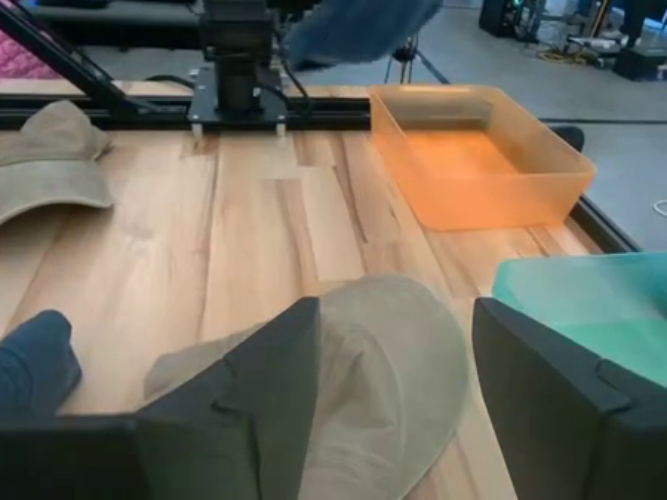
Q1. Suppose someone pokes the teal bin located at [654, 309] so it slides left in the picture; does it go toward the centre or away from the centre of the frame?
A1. Toward the centre

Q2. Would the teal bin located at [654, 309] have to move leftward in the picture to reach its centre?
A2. Yes

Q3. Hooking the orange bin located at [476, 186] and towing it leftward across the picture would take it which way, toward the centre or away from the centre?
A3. Toward the centre

